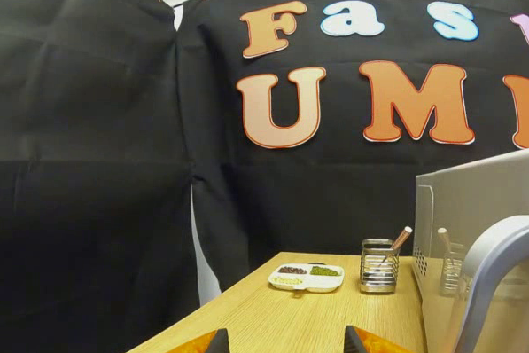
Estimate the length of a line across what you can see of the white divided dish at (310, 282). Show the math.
Real size ≈ 16.9 cm
Edge pixels: (269, 276), (343, 279)
Size in the image = √((343 − 269)² + (279 − 276)²) = 74 px
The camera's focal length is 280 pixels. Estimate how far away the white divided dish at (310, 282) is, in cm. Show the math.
Depth = focal length × real size ÷ size in the image = 280 × 16.9 ÷ 74 = 63.9 cm
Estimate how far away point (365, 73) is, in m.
0.778
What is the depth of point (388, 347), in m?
0.115
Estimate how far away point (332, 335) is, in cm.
38.1
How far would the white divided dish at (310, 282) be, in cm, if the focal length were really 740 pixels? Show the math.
Depth = focal length × real size ÷ size in the image = 740 × 16.9 ÷ 74 = 169.0 cm
